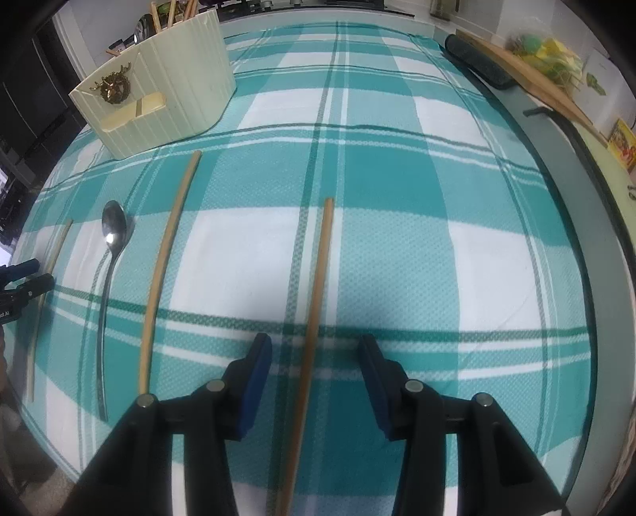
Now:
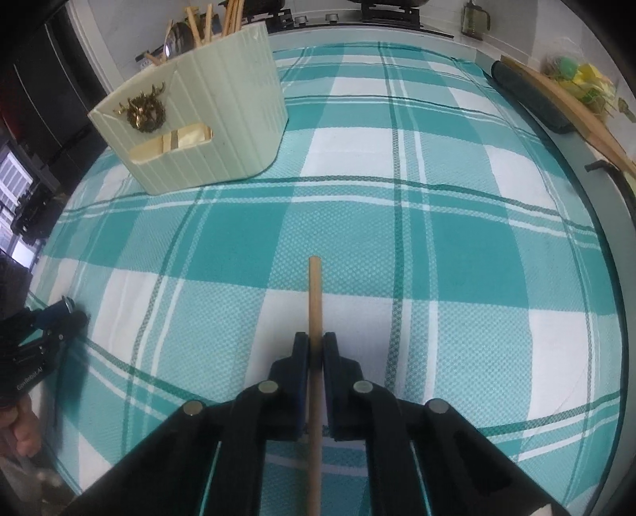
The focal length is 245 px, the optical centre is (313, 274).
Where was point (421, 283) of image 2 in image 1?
[328, 195]
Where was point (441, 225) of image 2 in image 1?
[354, 154]
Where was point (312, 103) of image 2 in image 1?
[259, 75]
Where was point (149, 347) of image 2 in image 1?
[106, 274]
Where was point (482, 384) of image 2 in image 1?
[394, 282]
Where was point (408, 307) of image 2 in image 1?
[313, 213]
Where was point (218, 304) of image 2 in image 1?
[161, 227]
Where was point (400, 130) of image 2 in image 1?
[330, 88]
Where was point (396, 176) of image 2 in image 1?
[318, 121]
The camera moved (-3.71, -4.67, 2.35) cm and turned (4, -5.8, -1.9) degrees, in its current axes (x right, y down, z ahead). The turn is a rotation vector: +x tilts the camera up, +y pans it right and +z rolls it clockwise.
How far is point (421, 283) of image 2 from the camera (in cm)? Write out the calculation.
Match in image 1: (328, 195)
Lens distortion: too large to triangulate
Depth by eye ≈ 13.6 cm
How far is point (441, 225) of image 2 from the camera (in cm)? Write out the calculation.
Match in image 1: (354, 154)
Lens distortion: too large to triangulate
Depth by eye ≈ 15.1 cm
